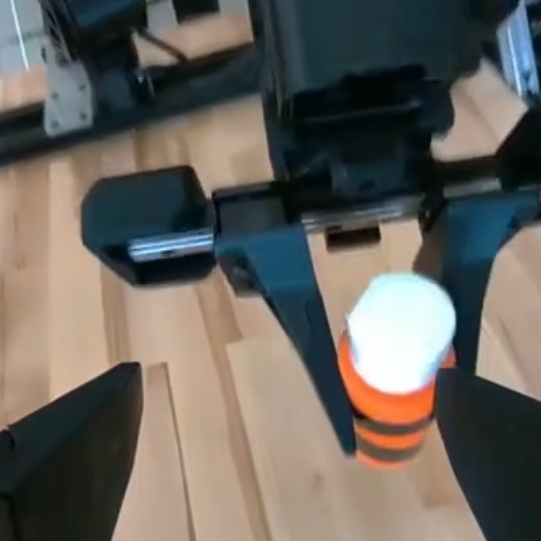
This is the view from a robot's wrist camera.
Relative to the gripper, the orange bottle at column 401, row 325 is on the right.
